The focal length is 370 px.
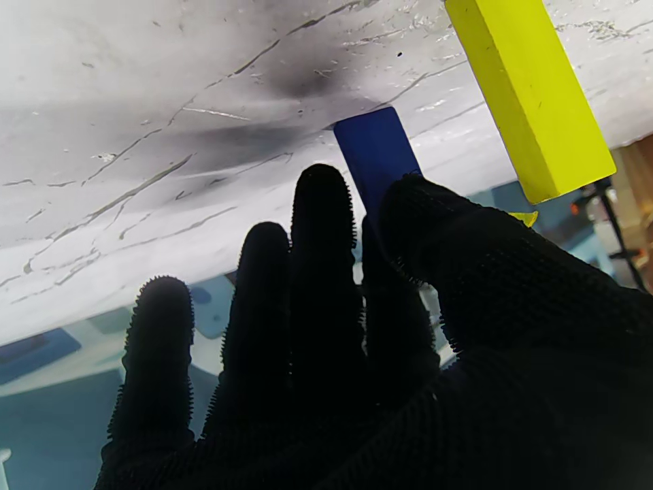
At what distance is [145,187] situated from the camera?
11.0cm

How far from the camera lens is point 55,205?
101 mm

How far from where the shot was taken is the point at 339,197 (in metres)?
0.11

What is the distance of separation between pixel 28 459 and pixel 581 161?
1.804 ft

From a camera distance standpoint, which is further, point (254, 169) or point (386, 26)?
point (254, 169)

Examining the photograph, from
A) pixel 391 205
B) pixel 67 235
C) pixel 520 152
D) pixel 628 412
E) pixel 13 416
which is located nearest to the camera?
pixel 628 412

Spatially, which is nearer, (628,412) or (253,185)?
(628,412)

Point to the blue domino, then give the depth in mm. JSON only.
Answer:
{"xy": [373, 154], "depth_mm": 110}

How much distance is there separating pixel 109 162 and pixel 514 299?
3.59 inches

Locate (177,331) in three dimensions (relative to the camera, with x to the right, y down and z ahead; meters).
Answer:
(-0.049, 0.029, 0.126)

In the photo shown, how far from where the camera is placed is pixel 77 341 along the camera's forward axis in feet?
1.54

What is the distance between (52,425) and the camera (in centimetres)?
42.3

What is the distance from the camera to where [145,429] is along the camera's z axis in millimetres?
110

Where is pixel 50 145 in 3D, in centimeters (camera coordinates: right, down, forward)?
(-5.4, -2.0, 7.5)

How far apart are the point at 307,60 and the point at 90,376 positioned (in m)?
0.51

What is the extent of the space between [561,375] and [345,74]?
7.4cm

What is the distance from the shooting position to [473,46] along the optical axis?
6.5cm

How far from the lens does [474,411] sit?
4.8 centimetres
